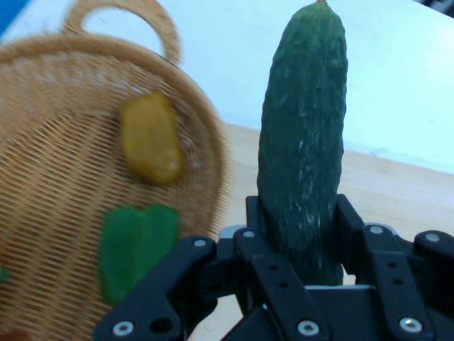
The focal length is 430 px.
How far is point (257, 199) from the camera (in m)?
0.180
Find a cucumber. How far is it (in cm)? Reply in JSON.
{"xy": [303, 114], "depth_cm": 16.3}
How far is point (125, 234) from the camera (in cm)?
34.0
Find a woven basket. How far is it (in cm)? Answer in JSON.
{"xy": [67, 82], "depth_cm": 42.2}
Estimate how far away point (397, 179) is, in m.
0.488
